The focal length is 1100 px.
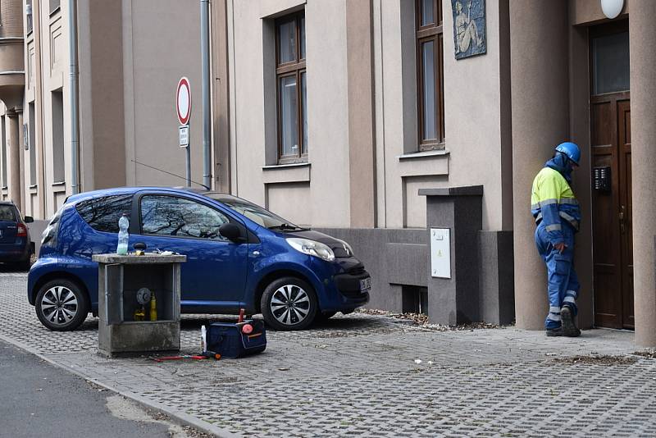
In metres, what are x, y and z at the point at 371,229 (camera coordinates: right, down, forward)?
(0.59, 0.14, 14.77)

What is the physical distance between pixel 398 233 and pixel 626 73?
154 inches

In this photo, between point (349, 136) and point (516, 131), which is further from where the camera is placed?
point (349, 136)

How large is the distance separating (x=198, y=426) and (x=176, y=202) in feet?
19.9

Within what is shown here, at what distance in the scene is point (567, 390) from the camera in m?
7.85

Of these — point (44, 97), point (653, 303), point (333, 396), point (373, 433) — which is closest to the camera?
point (373, 433)

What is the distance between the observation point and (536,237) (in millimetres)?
11203

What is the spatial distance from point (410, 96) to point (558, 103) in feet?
10.5

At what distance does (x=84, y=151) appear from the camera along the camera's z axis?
84.3 ft

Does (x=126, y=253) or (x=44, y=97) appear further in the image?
(x=44, y=97)

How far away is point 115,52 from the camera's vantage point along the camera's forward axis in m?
26.0

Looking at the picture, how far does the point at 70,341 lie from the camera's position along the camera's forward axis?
38.3 feet

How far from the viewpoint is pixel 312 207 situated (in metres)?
16.5

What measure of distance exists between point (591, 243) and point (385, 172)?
376cm

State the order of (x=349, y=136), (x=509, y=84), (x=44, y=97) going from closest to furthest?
(x=509, y=84)
(x=349, y=136)
(x=44, y=97)

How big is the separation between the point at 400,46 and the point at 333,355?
219 inches

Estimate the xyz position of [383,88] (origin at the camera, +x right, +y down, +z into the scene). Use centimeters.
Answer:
(74, -175, 1473)

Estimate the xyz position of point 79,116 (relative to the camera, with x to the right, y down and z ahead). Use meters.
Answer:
(-5.85, -2.40, 25.86)

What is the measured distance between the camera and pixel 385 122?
14672 mm

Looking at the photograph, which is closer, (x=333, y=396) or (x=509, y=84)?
(x=333, y=396)

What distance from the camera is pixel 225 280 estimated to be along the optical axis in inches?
487

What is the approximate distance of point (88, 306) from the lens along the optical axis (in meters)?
12.6

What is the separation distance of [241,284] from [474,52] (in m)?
3.74
